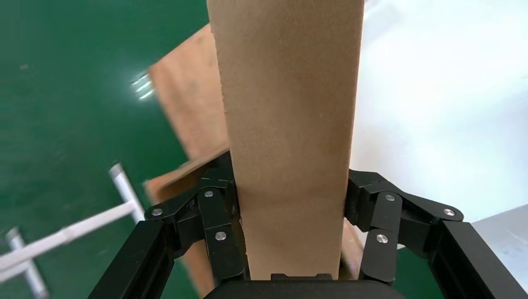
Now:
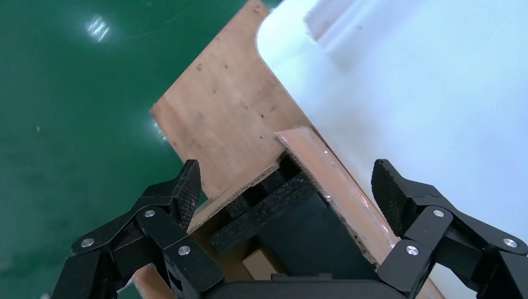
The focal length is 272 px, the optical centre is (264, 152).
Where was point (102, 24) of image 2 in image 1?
out of view
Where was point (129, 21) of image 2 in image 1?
out of view
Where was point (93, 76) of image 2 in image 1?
[118, 11]
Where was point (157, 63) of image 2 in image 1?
[180, 13]
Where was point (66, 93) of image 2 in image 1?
[90, 20]
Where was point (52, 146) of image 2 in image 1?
[70, 66]
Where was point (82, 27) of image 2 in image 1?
out of view
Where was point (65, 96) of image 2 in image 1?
[88, 23]
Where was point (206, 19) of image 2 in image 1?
out of view
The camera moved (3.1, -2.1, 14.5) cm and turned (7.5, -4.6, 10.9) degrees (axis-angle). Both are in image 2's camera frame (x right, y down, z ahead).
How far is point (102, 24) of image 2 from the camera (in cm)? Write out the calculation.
Match in image 1: out of view, so can't triangulate
Depth by eye: about 66.4 cm
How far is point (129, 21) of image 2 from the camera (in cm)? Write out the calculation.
Match in image 1: out of view, so can't triangulate
Depth by eye: about 64.7 cm
